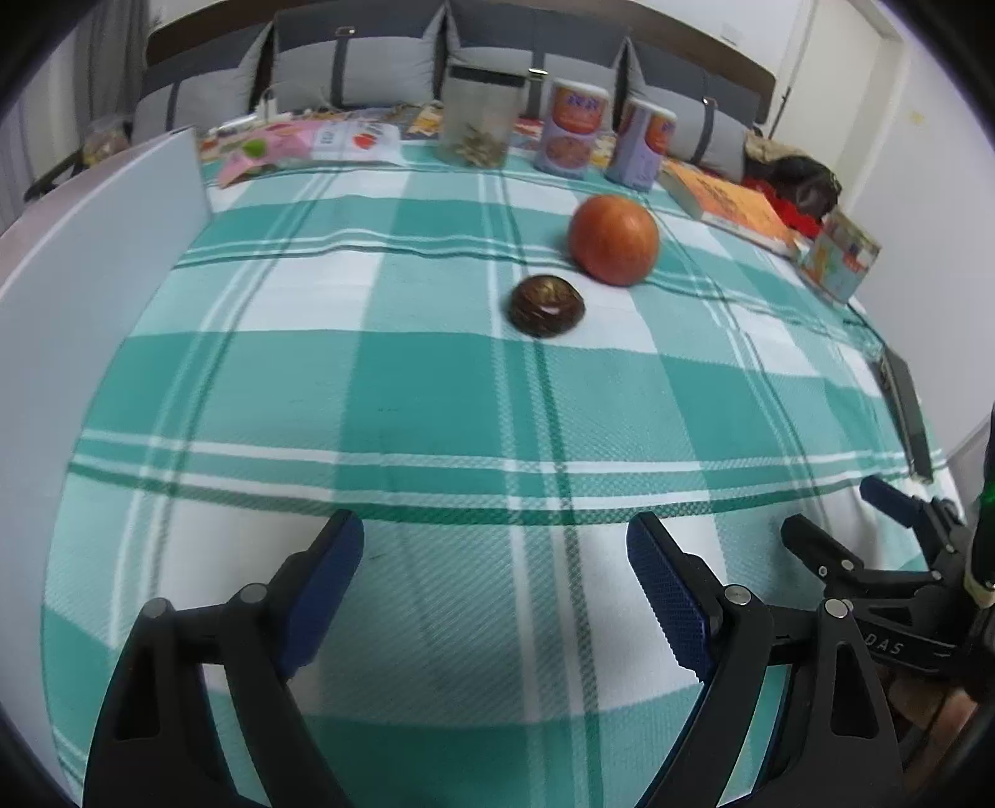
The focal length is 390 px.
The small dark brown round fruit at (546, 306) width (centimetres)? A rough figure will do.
Just about 4 cm.
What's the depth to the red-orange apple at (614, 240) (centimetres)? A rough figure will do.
22 cm or so.
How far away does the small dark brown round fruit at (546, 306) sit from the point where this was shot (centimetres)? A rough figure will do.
Looks like 19 cm.
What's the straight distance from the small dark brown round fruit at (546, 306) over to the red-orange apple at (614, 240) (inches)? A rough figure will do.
Roughly 3 in in a straight line.
